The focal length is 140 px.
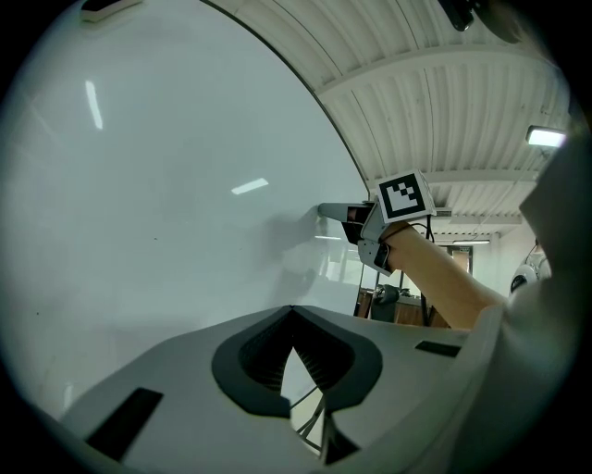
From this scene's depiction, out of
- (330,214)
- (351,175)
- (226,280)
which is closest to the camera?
(226,280)

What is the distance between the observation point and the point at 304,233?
0.881ft

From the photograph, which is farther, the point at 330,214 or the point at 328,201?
the point at 328,201

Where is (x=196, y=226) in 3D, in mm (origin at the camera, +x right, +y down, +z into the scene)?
(-103, -9, 128)

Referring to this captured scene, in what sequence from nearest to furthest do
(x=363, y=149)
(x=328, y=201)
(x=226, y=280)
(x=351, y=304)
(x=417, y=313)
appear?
(x=226, y=280)
(x=328, y=201)
(x=351, y=304)
(x=417, y=313)
(x=363, y=149)

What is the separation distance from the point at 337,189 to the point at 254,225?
289 mm

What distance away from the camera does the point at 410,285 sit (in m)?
3.794

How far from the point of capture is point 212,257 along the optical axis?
0.463 ft

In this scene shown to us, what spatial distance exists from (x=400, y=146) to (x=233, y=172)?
2.257 metres

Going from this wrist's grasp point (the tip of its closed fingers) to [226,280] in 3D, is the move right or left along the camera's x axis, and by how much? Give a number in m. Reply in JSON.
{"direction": "left", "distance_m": 0.091}

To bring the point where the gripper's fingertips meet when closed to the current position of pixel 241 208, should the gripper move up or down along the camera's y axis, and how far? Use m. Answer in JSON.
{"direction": "up", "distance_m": 0.087}

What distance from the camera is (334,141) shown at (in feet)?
1.228

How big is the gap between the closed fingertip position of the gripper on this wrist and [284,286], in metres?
0.127

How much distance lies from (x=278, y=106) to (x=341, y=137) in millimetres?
310

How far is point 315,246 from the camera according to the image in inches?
11.81

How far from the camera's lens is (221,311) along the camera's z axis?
5.79 inches

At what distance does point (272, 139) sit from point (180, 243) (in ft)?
0.648

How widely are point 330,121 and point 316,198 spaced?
0.947 ft

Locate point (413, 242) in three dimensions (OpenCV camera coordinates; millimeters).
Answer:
(164, 10, 163)

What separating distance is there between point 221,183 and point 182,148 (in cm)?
5.8

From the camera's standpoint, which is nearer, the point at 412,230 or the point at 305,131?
the point at 412,230

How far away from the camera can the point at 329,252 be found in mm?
351

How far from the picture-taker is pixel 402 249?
17.3cm

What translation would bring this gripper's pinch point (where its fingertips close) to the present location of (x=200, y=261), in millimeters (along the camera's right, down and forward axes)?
(-110, -25, 21)

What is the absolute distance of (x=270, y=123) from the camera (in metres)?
0.193

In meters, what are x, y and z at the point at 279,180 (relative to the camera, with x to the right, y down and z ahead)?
(-0.026, -0.087, 0.215)

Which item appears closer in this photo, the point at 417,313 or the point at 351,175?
the point at 351,175
